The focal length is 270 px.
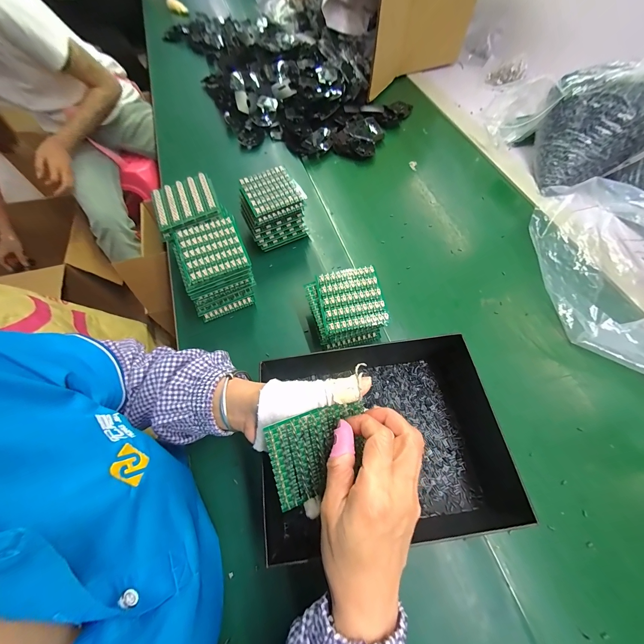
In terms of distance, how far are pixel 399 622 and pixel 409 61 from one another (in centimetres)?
106.5

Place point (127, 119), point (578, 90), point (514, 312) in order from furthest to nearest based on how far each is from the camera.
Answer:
point (127, 119)
point (578, 90)
point (514, 312)

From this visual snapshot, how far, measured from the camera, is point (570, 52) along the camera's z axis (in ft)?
2.530

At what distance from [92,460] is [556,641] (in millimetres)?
447

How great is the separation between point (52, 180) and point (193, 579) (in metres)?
1.062

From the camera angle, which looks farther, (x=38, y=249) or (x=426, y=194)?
(x=38, y=249)

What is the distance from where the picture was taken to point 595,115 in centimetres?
47.3

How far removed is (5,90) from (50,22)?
23.7 centimetres

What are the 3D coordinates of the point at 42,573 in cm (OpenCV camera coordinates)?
(-13.0, 11.7, 12.7)

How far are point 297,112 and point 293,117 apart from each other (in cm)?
1.4

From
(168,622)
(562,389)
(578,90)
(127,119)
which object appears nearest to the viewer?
(168,622)

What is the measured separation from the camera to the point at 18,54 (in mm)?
686

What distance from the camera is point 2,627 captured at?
0.125m

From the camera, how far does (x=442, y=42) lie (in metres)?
0.746

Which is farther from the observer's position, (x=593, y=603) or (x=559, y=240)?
(x=559, y=240)

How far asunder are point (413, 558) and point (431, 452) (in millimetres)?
106

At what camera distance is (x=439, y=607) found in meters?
0.275

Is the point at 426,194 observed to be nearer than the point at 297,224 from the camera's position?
No

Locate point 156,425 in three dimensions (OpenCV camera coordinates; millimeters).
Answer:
(-165, 103, 272)

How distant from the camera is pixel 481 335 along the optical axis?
418 mm

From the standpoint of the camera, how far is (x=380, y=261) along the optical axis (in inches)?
18.74

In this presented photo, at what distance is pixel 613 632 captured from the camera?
0.266m

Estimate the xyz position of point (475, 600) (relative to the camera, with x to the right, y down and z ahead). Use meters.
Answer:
(0.153, 0.277, 0.272)
